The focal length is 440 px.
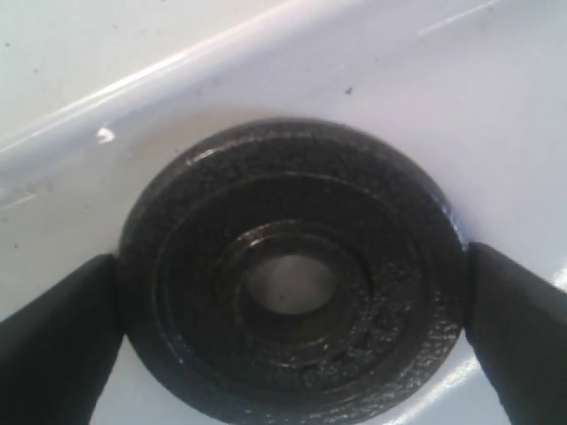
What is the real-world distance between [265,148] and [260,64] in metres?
0.022

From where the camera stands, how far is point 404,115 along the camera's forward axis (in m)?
0.108

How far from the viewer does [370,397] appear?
0.111 meters

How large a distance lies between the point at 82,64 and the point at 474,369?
0.438ft

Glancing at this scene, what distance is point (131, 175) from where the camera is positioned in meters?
0.109

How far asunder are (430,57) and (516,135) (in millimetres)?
31

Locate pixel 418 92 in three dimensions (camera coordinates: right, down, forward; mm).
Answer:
(33, -24, 107)

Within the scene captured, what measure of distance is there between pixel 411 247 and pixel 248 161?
43 mm

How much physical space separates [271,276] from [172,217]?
0.030m

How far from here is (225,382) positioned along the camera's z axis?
109 millimetres

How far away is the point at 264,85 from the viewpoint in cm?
10.5

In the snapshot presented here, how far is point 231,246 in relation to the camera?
10.2 cm

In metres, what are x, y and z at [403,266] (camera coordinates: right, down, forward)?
(0.029, 0.018, 0.103)

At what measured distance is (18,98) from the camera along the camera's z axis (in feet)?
0.343

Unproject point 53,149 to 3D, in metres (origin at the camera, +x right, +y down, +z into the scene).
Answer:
(-0.056, -0.011, 0.108)

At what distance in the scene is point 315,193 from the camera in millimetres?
99

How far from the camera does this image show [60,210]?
112 millimetres

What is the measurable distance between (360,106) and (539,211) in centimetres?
5.8
